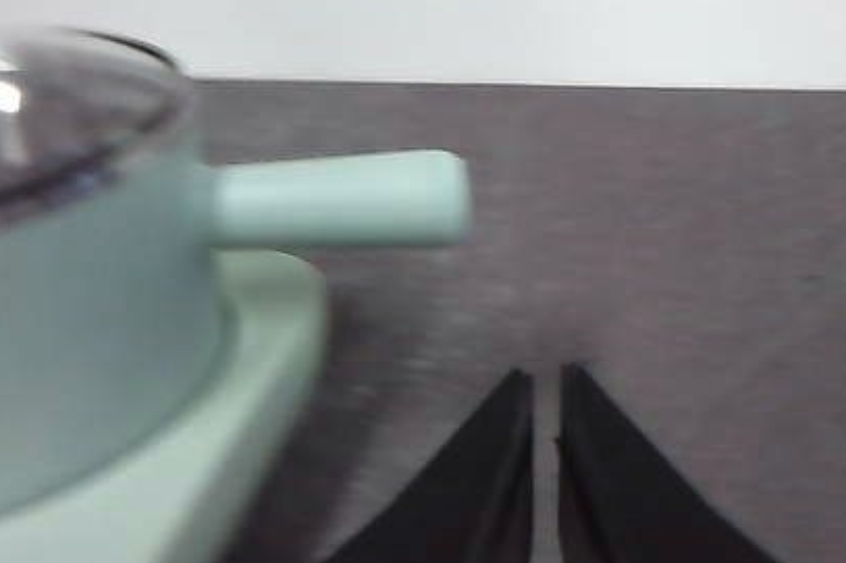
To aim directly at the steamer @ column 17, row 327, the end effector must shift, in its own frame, down.
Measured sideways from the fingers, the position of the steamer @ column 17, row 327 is 13.4 cm to the left.
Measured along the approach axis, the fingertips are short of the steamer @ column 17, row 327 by 10.5 cm.
